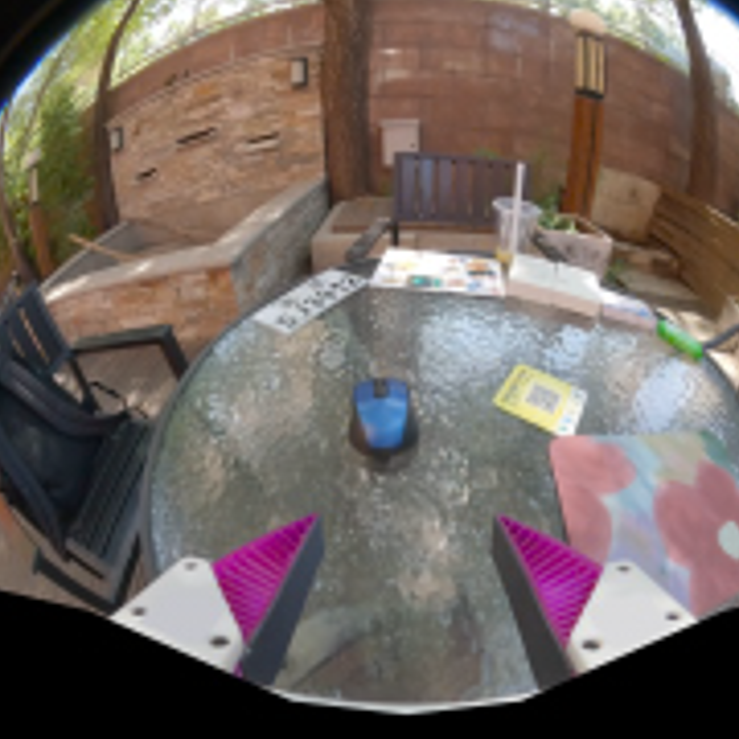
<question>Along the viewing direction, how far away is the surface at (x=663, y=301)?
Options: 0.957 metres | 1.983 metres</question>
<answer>1.983 metres</answer>
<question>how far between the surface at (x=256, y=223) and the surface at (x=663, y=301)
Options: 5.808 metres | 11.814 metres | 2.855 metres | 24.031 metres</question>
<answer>2.855 metres</answer>
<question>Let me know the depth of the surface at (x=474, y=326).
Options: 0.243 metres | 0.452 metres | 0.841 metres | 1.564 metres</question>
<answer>0.452 metres</answer>
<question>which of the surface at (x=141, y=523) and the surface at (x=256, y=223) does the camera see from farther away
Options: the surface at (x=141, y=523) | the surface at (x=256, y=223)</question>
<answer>the surface at (x=256, y=223)</answer>
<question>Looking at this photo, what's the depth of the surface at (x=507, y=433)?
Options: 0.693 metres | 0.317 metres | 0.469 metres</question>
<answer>0.317 metres</answer>
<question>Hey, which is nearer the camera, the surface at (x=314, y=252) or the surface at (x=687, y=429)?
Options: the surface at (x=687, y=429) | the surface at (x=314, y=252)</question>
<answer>the surface at (x=687, y=429)</answer>
